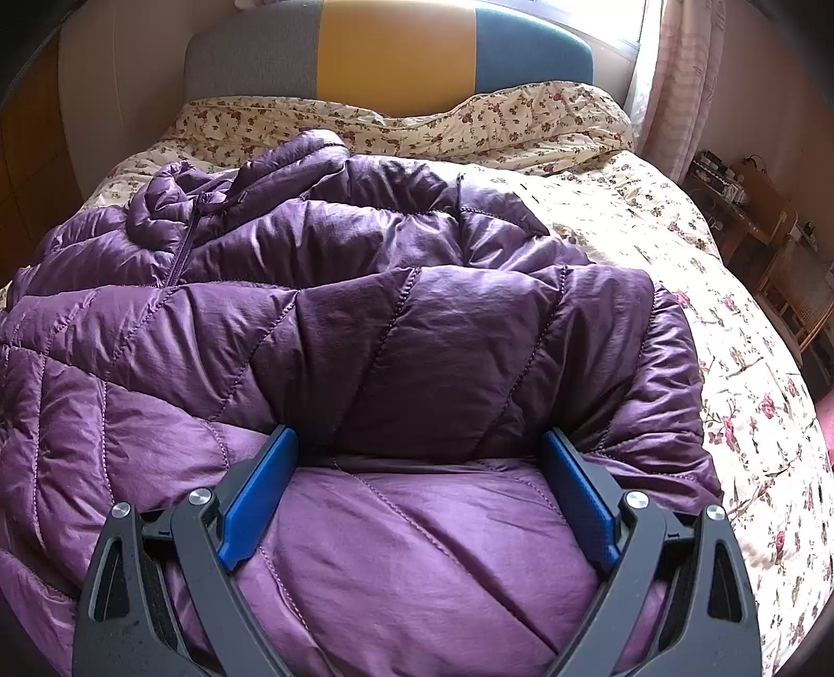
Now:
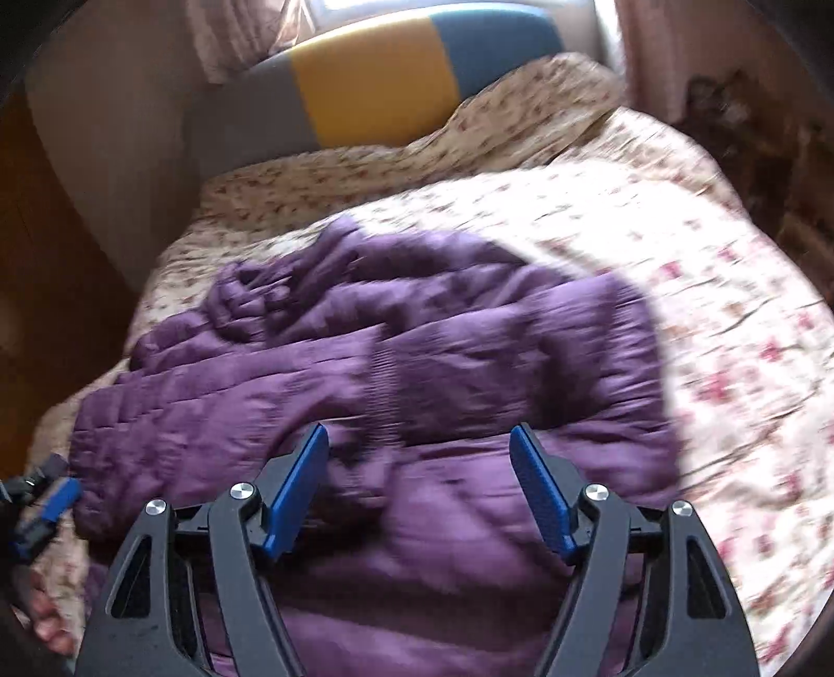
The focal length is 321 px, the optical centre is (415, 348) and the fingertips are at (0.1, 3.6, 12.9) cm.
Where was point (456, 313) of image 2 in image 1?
[454, 263]
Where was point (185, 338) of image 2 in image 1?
[95, 235]
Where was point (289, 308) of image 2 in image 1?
[223, 214]
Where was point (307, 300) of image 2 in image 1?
[250, 209]
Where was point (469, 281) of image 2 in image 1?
[475, 230]
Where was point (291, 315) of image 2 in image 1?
[223, 224]
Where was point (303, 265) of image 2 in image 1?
[256, 167]
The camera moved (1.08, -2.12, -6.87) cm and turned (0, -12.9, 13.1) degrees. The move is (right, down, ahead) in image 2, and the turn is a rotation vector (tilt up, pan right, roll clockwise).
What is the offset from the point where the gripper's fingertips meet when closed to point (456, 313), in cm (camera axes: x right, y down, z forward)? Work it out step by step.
Match in image 1: (454, 263)
Lens distortion: small
With the camera's turn undone = (454, 263) rotated by (0, 12.9, -13.1) degrees = (508, 244)
Shift in y = 244 − 313 = -69 px
Pixels from centre = 244 − 348 = -104 px
Depth = (focal length × move down − pixels from centre × move ahead) ÷ shift = (321 × (-2.12) − (-104) × (-6.87)) ÷ (-69) = (-680.52 − 714.48) ÷ (-69) = -1395 ÷ (-69) = 20.2 cm
Right of the camera = (x − centre x) × depth ÷ focal length = (456 − 415) × 20.2 ÷ 321 = 2.6 cm
Down from the camera = (y − centre y) × depth ÷ focal length = (313 − 348) × 20.2 ÷ 321 = -2.2 cm
Offset = (right, down, depth) − fingertips = (2.6, -2.2, 20.2) − (0.1, 3.6, 12.9) = (2.5, -5.8, 7.3) cm
Is that point where the fingertips would close? no
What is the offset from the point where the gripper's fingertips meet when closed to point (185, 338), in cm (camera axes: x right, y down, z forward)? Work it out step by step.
Match in image 1: (95, 235)
Lens distortion: too large to triangulate
Depth by eye ≈ 25.1 cm
Right of the camera ≈ -22.2 cm
Down from the camera ≈ -0.9 cm
Offset = (right, down, depth) − fingertips = (-22.2, -0.9, 25.1) − (0.1, 3.6, 12.9) = (-22.3, -4.5, 12.2) cm
Is that point where the fingertips would close? no
